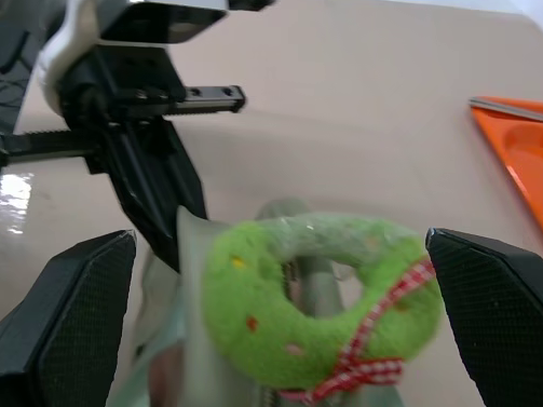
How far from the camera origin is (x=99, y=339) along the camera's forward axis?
7.7 cm

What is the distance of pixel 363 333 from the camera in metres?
0.11

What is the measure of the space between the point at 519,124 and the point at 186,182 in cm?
46.2

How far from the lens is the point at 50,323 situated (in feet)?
0.20

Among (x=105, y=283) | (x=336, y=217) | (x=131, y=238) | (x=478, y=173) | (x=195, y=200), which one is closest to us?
(x=105, y=283)

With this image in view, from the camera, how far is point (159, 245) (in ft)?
0.54

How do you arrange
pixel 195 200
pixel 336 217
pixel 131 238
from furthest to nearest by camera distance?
1. pixel 195 200
2. pixel 336 217
3. pixel 131 238

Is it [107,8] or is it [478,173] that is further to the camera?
[478,173]

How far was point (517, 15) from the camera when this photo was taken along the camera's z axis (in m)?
0.78

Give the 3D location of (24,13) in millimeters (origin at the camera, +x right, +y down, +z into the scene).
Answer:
(-132, -102, 216)

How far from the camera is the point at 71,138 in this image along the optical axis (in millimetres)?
183

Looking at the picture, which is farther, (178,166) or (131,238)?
(178,166)

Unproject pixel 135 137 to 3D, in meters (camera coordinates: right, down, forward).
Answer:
(-0.057, -0.028, 0.175)

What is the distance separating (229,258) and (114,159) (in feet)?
0.28

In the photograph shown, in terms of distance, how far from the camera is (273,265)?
0.12m

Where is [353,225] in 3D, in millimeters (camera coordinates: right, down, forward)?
(25, 7, 131)

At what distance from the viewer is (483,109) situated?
521 mm

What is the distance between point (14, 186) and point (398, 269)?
32.3 centimetres

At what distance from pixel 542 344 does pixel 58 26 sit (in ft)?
0.72

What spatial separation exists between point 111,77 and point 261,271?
104 millimetres

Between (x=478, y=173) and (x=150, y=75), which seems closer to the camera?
(x=150, y=75)

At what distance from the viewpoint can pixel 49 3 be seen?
0.20 metres

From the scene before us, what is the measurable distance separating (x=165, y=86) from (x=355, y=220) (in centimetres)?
10.2
